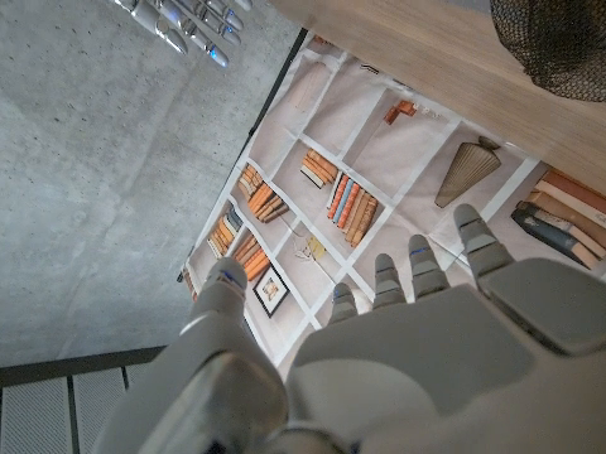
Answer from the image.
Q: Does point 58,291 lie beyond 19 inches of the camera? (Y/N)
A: Y
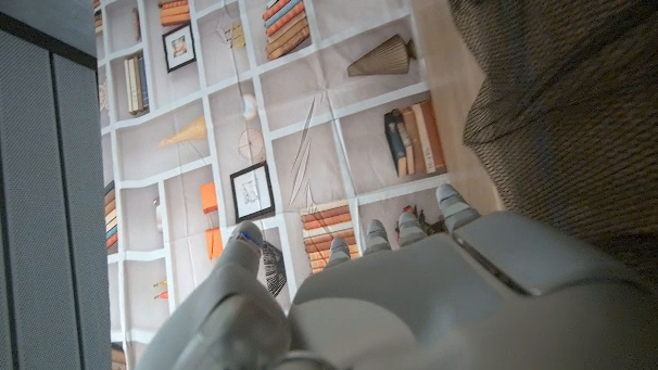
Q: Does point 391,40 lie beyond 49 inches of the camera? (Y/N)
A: N
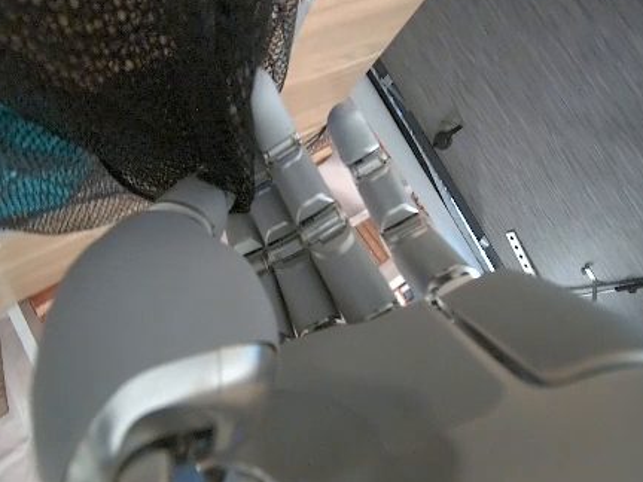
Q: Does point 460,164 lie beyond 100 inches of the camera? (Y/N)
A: N
